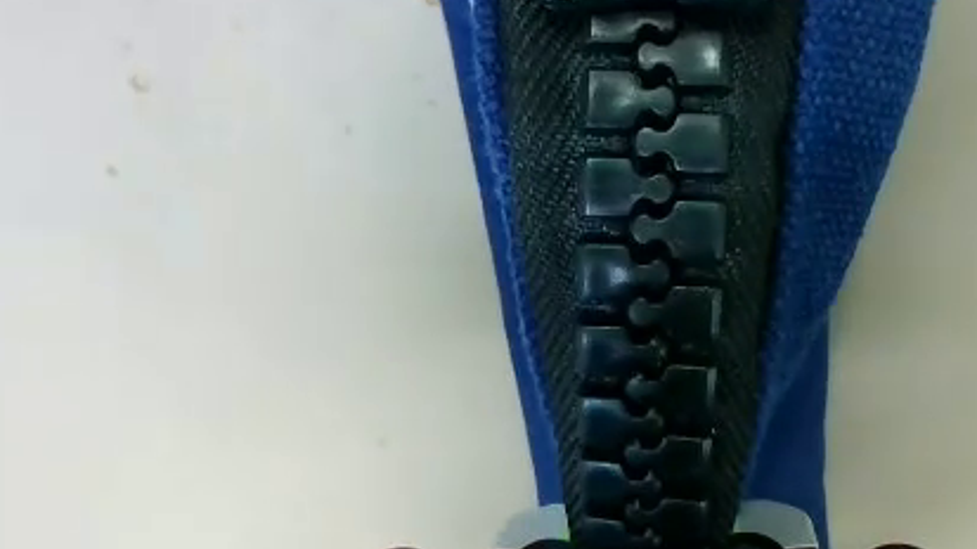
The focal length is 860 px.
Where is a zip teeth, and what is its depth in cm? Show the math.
Pixel: (649, 266)
Opposite edges: (579, 384), (712, 390)
Apparent span = sqrt((712 - 579)^2 + (390 - 384)^2) = 133 px
Physical span ≈ 1.3 cm
Distance from the camera = focal length * physical span / apparent span = 860 * 1.3 / 133 = 8.4 cm
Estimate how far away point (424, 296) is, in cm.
20.7
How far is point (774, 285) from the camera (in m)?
0.089
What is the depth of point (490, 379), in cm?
21.9
